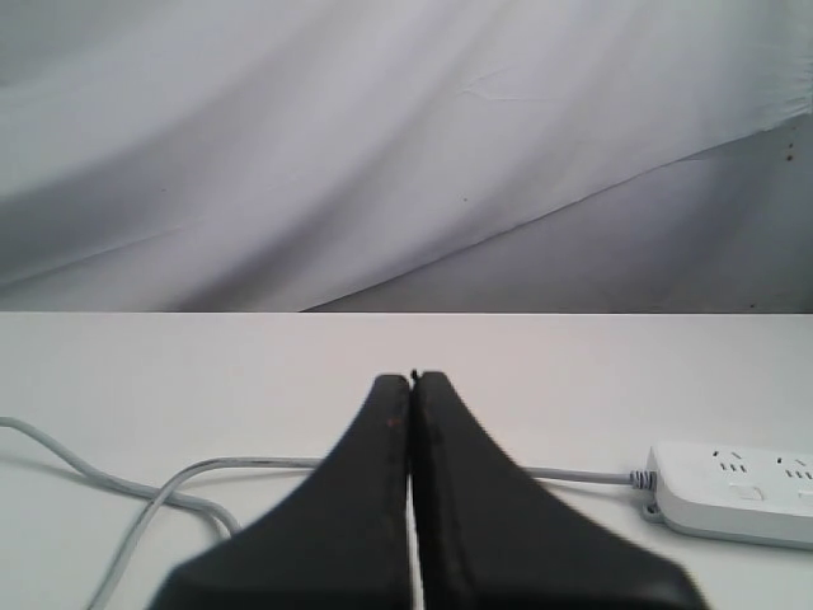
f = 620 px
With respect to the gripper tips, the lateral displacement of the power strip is 21.0 centimeters to the right.
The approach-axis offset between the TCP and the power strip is 22.3 centimeters.
